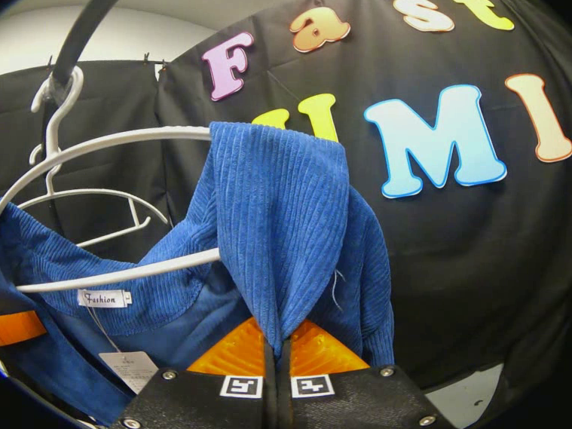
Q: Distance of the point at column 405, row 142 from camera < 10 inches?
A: no
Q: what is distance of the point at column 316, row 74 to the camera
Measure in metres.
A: 0.631 metres
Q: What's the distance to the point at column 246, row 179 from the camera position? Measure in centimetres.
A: 11.1 centimetres
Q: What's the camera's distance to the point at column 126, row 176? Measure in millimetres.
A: 859 millimetres
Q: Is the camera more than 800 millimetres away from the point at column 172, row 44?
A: yes
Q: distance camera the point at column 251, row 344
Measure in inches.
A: 4.0 inches
